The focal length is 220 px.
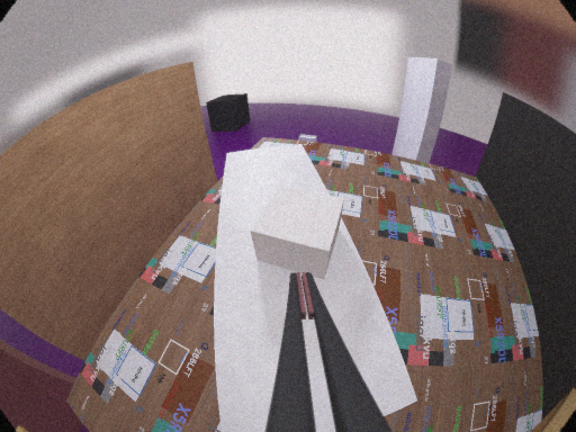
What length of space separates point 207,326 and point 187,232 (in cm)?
19.9

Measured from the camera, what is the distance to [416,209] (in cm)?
41.5

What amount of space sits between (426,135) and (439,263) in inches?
36.34

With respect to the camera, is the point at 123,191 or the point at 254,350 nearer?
the point at 254,350

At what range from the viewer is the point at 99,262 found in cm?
42.1

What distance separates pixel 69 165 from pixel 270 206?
1.588ft

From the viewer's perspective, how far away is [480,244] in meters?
0.328

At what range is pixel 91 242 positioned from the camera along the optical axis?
0.394 meters

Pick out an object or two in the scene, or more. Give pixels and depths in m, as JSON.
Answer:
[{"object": "box", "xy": [298, 231], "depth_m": 0.288}]

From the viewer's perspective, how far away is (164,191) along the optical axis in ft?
2.112

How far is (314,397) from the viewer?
0.609 ft

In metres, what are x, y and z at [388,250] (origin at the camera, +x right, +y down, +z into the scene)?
(0.174, 0.059, 0.341)

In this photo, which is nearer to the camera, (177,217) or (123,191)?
(123,191)

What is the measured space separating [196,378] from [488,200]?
2.551ft

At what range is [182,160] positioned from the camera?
696 mm

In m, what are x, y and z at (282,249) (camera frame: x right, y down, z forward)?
(-0.007, 0.045, 0.292)

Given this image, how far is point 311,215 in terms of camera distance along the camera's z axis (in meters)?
0.310

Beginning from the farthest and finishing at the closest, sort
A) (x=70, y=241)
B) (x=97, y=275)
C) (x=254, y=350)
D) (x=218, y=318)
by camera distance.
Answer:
(x=97, y=275), (x=70, y=241), (x=218, y=318), (x=254, y=350)
